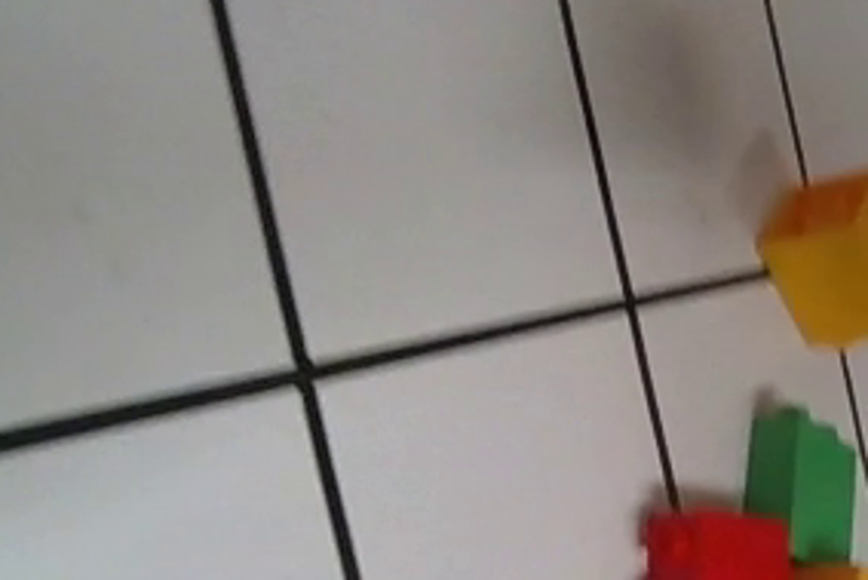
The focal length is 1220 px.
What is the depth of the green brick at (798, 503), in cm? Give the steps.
Physical size ≈ 4.3 cm
Opposite edges: (798, 406), (798, 563)
Size in pixels = 563 - 406 = 157 px
Distance = focal length · physical size / size in pixels = 1220 · 4.3 / 157 = 33.4 cm
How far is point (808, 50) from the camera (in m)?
0.388
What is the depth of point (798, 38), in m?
0.386
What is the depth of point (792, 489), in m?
0.320
